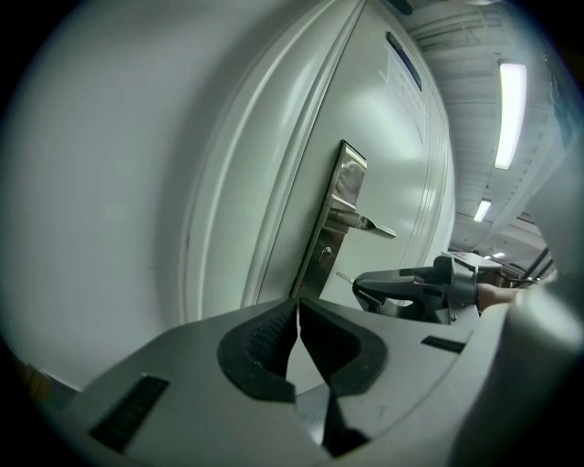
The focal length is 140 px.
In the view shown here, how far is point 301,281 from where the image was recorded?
235 millimetres

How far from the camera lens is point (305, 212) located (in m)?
0.211

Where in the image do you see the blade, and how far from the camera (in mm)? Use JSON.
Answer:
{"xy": [343, 275], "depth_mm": 304}

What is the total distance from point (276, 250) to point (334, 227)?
10.4cm

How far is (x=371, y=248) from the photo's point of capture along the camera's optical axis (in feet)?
1.097

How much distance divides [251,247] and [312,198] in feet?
0.385

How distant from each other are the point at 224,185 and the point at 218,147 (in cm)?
4.0

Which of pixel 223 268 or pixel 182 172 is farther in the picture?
pixel 223 268

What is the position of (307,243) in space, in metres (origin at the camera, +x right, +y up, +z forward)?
(0.022, -0.020, 0.228)

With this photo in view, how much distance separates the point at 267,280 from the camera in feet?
0.698

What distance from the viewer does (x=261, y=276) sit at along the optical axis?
20.5 cm

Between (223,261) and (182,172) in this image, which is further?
(223,261)

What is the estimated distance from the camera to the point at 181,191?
11.5cm

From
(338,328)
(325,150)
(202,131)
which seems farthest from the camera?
(325,150)

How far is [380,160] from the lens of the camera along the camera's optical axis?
0.871 feet

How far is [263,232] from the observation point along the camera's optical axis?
183 millimetres

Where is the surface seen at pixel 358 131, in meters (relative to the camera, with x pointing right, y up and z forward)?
(0.122, 0.194, 0.217)

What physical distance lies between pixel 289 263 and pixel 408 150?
0.483 meters
